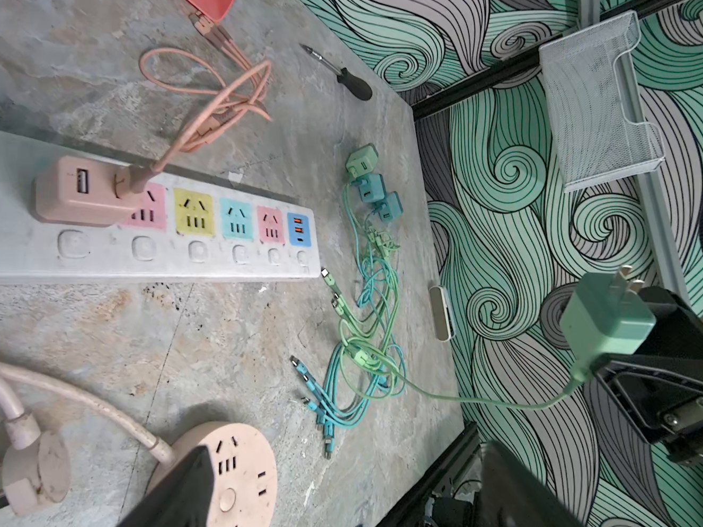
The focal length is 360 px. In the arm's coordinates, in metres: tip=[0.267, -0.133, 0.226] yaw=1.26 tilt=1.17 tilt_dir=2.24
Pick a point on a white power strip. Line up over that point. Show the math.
White power strip: at (206, 231)
Spot straight below the gripper: (64, 439)
Offset right in the image ≈ 0.058 m
Offset up in the image ≈ 0.144 m
Image right, in the arm's axes = (cos(yaw), sin(yaw)) = (cos(1.26), sin(1.26)) = (0.306, 0.952)
Image up, in the arm's axes = (-sin(yaw), cos(yaw)) = (-0.952, 0.306)
Move = offset right * image right + offset up * image up = 0.058 * (0.306, 0.952) + 0.144 * (-0.952, 0.306) = (-0.119, 0.099) m
Target = tip + move = (0.267, -0.133) + (-0.119, 0.099) = (0.148, -0.034) m
Distance to move = sqrt((-0.119)^2 + 0.099^2) = 0.155 m
Lined up before moving (within 0.02 m)? 0.155 >= 0.02, so no
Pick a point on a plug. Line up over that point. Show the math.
Plug: at (82, 189)
Spot straight below the gripper: (64, 439)
Offset right in the image ≈ -0.041 m (as if seen from straight overhead; perspective puts the point's pixel right of the landing spot)
Offset up in the image ≈ 0.113 m
Image right, in the arm's axes = (cos(yaw), sin(yaw)) = (cos(1.26), sin(1.26)) = (0.306, 0.952)
Image up, in the arm's axes = (-sin(yaw), cos(yaw)) = (-0.952, 0.306)
Move = offset right * image right + offset up * image up = -0.041 * (0.306, 0.952) + 0.113 * (-0.952, 0.306) = (-0.120, -0.004) m
Target = tip + move = (0.267, -0.133) + (-0.120, -0.004) = (0.147, -0.137) m
Distance to move = sqrt((-0.120)^2 + (-0.004)^2) = 0.120 m
Lined up before moving (within 0.02 m)? 0.120 >= 0.02, so no
